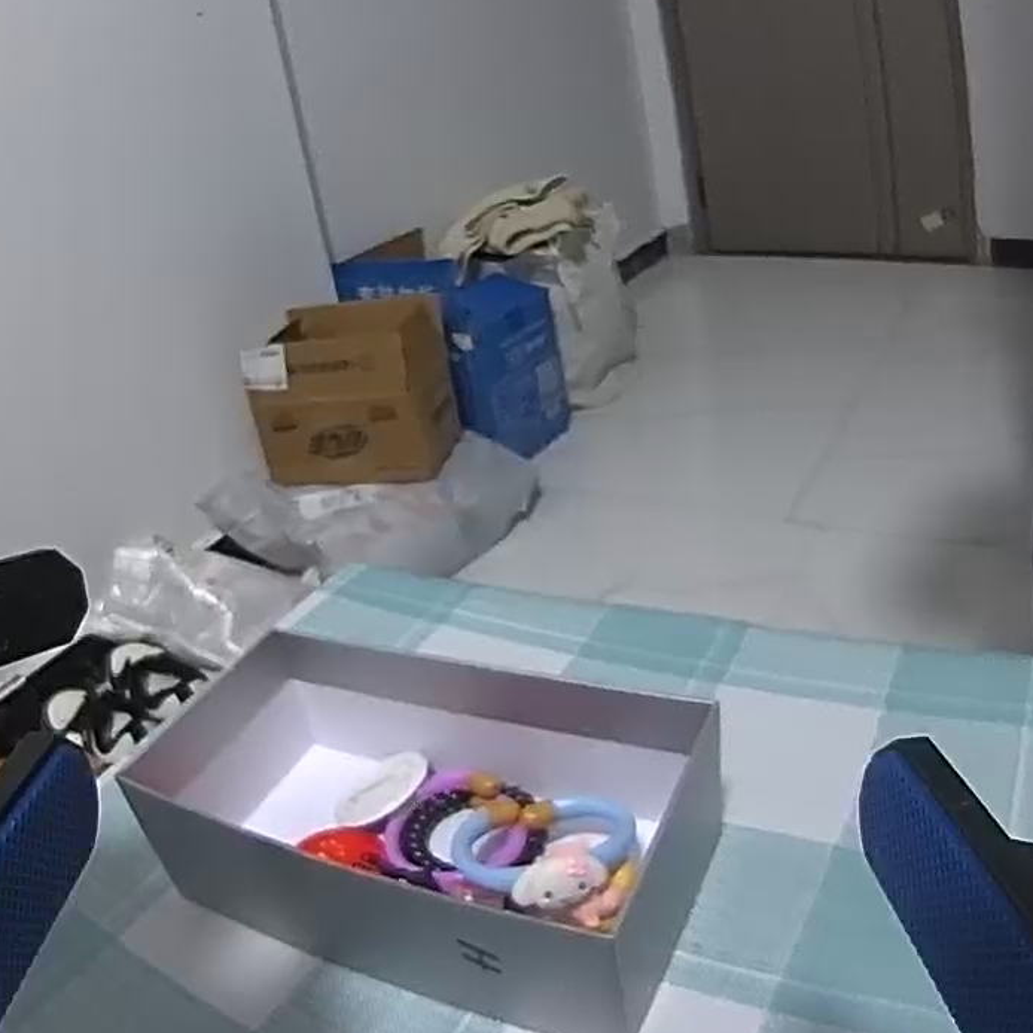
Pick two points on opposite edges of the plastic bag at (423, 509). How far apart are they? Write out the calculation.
True size ~ 45.6 cm
Endpoints: (236, 543), (537, 490)
Apparent size = sqrt((537 - 236)**2 + (543 - 490)**2) = 306 px
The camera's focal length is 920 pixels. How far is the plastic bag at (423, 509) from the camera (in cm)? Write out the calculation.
Distance from the camera = focal length * true size / apparent size = 920 * 45.6 / 306 = 137.1 cm
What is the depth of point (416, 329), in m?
1.27
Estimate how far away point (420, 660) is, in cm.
32.9
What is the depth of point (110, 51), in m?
1.10
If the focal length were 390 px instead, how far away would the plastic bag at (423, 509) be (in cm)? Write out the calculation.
Distance from the camera = focal length * true size / apparent size = 390 * 45.6 / 306 = 58.1 cm
